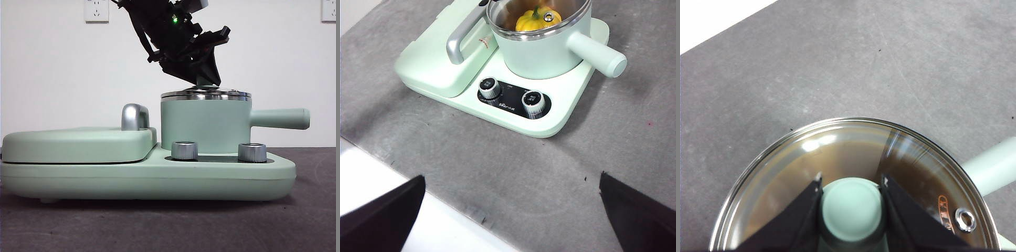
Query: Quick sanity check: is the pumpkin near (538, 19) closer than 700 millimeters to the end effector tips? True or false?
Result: True.
